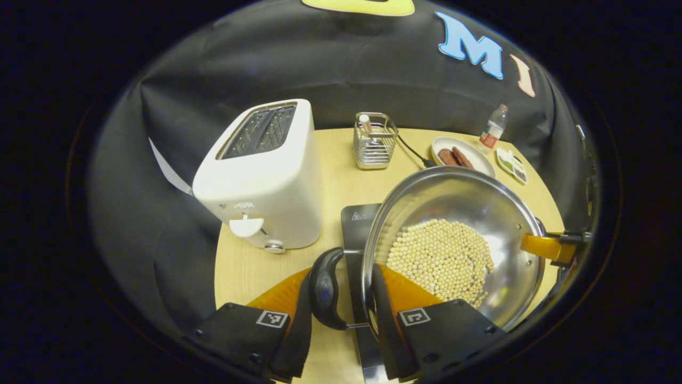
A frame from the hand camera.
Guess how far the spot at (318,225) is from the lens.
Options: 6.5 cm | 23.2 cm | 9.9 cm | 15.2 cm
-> 23.2 cm
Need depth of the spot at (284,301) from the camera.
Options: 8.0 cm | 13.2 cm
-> 8.0 cm
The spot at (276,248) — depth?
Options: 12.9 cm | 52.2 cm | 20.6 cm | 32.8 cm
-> 20.6 cm
